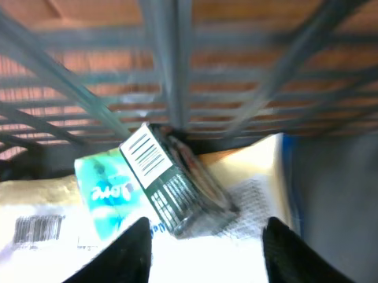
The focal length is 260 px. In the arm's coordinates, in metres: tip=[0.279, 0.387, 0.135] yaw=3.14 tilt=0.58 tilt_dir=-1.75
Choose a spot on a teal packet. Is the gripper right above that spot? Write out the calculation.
Teal packet: at (106, 194)
Spot straight below the gripper: (196, 220)
Gap right in the picture ≈ -0.051 m
Gap up in the picture ≈ 0.009 m
Picture right, in the arm's axes = (cos(yaw), sin(yaw)) = (cos(3.14), sin(3.14)) = (-1.000, 0.002)
Picture up, in the arm's axes = (-sin(yaw), cos(yaw)) = (-0.002, -1.000)
Move = gap right × picture right + gap up × picture up = -0.051 × (-1.000, 0.002) + 0.009 × (-0.002, -1.000) = (0.051, -0.009) m
Goal = tip + move = (0.279, 0.387) + (0.051, -0.009) = (0.330, 0.378) m
Distance to move = √(0.051² + (-0.009)²) = 0.052 m
Lined up (within 0.02 m)? 0.052 ≥ 0.02, so no
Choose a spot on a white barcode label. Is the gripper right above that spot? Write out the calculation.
White barcode label: at (148, 158)
Spot straight below the gripper: (196, 220)
Gap right in the picture ≈ -0.025 m
Gap up in the picture ≈ 0.030 m
Picture right, in the arm's axes = (cos(yaw), sin(yaw)) = (cos(3.14), sin(3.14)) = (-1.000, 0.002)
Picture up, in the arm's axes = (-sin(yaw), cos(yaw)) = (-0.002, -1.000)
Move = gap right × picture right + gap up × picture up = -0.025 × (-1.000, 0.002) + 0.030 × (-0.002, -1.000) = (0.025, -0.030) m
Goal = tip + move = (0.279, 0.387) + (0.025, -0.030) = (0.304, 0.357) m
Distance to move = √(0.025² + (-0.030)²) = 0.039 m
Lined up (within 0.02 m)? 0.039 ≥ 0.02, so no
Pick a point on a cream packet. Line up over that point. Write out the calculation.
Cream packet: at (260, 189)
Spot straight below the gripper: (196, 220)
Gap right in the picture ≈ 0.043 m
Gap up in the picture ≈ 0.012 m
Picture right, in the arm's axes = (cos(yaw), sin(yaw)) = (cos(3.14), sin(3.14)) = (-1.000, 0.002)
Picture up, in the arm's axes = (-sin(yaw), cos(yaw)) = (-0.002, -1.000)
Move = gap right × picture right + gap up × picture up = 0.043 × (-1.000, 0.002) + 0.012 × (-0.002, -1.000) = (-0.043, -0.012) m
Goal = tip + move = (0.279, 0.387) + (-0.043, -0.012) = (0.236, 0.375) m
Distance to move = √((-0.043)² + (-0.012)²) = 0.045 m
Lined up to begin with (within 0.02 m)? 0.045 ≥ 0.02, so no
